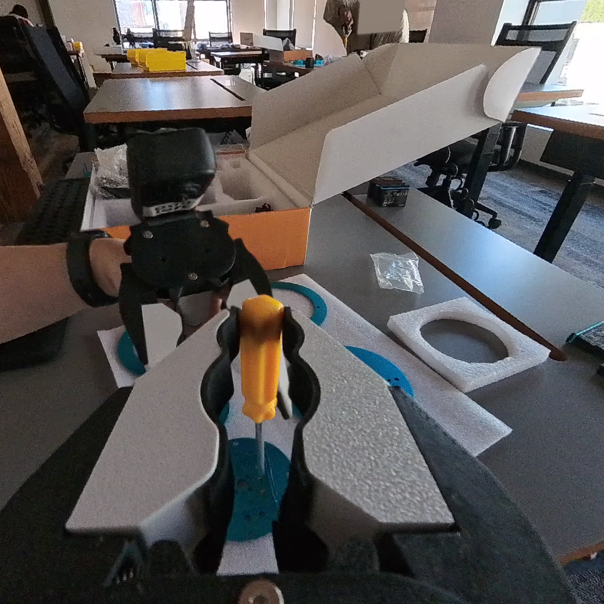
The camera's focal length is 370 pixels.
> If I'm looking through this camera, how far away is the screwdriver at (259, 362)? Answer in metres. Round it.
0.14
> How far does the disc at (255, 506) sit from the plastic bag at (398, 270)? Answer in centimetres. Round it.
38
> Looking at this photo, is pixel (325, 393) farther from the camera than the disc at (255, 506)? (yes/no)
No
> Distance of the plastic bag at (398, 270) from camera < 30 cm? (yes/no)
No
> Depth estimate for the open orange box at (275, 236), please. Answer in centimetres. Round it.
52
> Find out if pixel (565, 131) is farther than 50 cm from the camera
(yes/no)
Yes
